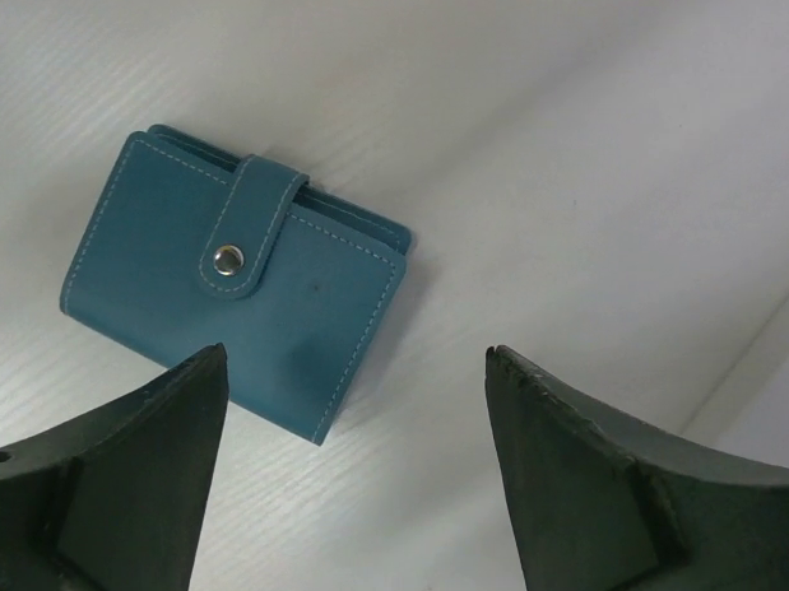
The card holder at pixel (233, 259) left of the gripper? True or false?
True
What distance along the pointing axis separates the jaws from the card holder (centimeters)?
3.8
